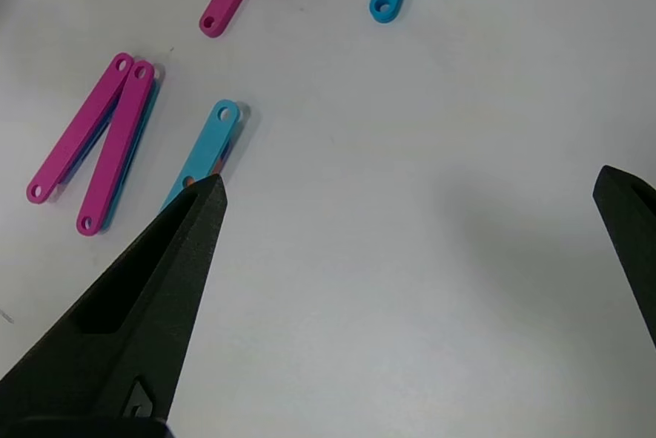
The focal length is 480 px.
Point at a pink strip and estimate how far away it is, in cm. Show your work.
Pixel: (107, 87)
Edges: (32, 202), (130, 55)
Apparent size = sqrt((130 - 32)**2 + (202 - 55)**2) = 177 px
Actual size ~ 13.1 cm
Distance = focal length * actual size / apparent size = 480 * 13.1 / 177 = 35.5 cm
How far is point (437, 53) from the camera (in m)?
0.291
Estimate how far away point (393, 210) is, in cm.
28.0
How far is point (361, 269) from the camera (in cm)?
27.9
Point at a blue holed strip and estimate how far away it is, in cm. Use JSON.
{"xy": [216, 133], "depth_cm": 31.2}
